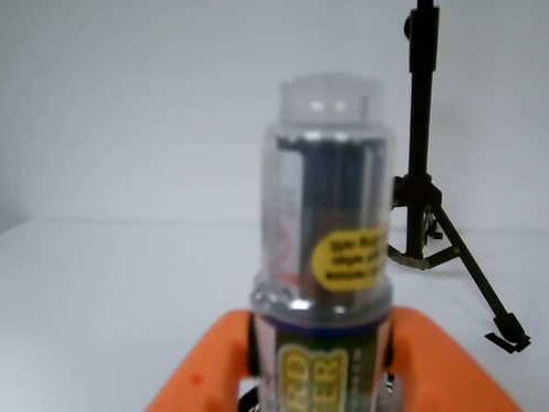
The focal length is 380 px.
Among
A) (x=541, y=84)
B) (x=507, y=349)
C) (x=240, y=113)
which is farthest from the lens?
(x=240, y=113)

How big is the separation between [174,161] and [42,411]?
11.54 inches

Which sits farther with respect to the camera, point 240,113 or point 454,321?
point 240,113

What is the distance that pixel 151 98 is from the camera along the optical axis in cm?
46.0

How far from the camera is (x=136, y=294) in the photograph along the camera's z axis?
0.38 metres

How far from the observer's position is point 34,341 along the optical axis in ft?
1.12

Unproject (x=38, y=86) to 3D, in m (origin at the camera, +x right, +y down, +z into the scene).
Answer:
(-0.294, -0.148, 0.504)

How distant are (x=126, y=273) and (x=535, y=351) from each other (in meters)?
0.39

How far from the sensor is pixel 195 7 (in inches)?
15.93

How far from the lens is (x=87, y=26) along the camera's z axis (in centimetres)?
45.2

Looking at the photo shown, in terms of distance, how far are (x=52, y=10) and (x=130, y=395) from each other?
0.43 m

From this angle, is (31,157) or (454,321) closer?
(454,321)

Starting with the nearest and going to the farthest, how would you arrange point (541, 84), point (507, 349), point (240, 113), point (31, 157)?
point (507, 349) → point (541, 84) → point (240, 113) → point (31, 157)

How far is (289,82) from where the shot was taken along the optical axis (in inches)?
15.75

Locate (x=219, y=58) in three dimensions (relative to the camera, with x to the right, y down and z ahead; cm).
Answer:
(-5.7, -15.6, 41.6)

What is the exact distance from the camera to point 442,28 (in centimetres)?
33.9

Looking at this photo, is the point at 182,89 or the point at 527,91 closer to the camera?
the point at 527,91

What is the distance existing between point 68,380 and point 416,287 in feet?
0.97

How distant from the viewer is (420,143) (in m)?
0.28

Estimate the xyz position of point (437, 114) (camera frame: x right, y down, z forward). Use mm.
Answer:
(160, -90, 366)

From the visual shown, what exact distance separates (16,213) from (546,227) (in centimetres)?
71.0

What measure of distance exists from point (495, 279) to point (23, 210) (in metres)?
0.64

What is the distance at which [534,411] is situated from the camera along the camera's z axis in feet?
0.69
